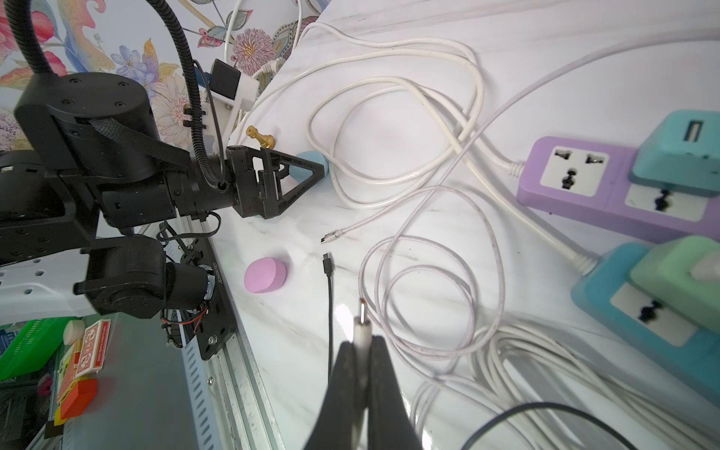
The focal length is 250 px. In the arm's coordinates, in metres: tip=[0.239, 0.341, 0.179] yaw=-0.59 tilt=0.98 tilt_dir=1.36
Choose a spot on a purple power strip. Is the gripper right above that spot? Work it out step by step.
Purple power strip: pixel (603, 210)
Where the gripper would land: (440, 345)
Error right in the image: about 0.128 m
Error up in the image: about 0.083 m
Image right, in the arm's axes = (cos(yaw), sin(yaw)) = (cos(-0.59), sin(-0.59)) = (0.831, -0.556)
Image up, in the arm's axes = (-sin(yaw), cos(yaw)) = (0.556, 0.831)
Move = error right * image right + error up * image up = 0.128 * (0.831, -0.556) + 0.083 * (0.556, 0.831) = (0.153, -0.002) m
Target = tip + move = (0.239, 0.341) + (0.153, -0.002) = (0.392, 0.339) m
Distance to move = sqrt(0.153^2 + (-0.002)^2) = 0.153 m
Lined up (within 0.02 m)? 0.153 >= 0.02, so no
